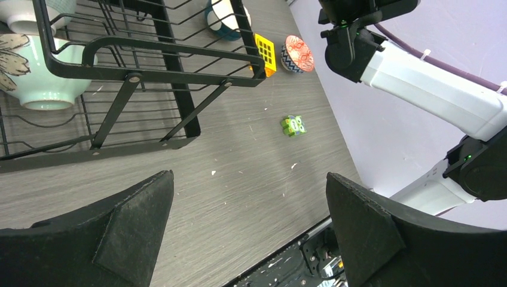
1. How far does the TCP still need to travel forward to reach the level of the pale green bowl at <45, 92>, in inches? A rough figure will do. Leave out the unit.
6
2. Relative to the gripper, how far over to the left or right is the white flower, in inches? A rough figure will do. Leave out the unit. Use signs: + is right.
-10
3. What's the lateral misalignment of the pale green bowl at <45, 92> relative to the jaws, in inches? A rough figure will do. Leave out the unit. Positive means right.
-9
4. How far is it, along the gripper's heading, from the fingertips to the white flower, in inches? A rough figure will do. Leave out the unit.
6
